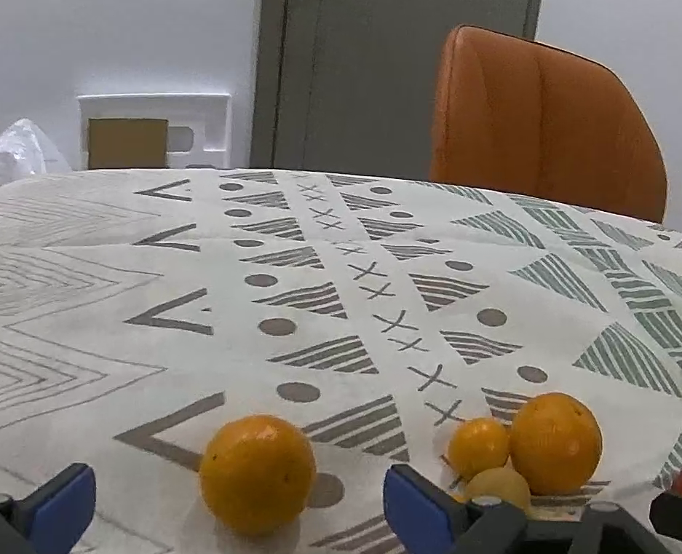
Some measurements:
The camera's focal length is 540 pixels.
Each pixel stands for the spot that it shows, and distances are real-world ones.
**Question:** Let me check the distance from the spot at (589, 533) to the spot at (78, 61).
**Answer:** 1.707 meters.

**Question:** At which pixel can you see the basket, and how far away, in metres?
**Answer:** I don't see any basket in this image.

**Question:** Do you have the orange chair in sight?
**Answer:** Yes.

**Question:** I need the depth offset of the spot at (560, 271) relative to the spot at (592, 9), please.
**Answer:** -0.948 meters.

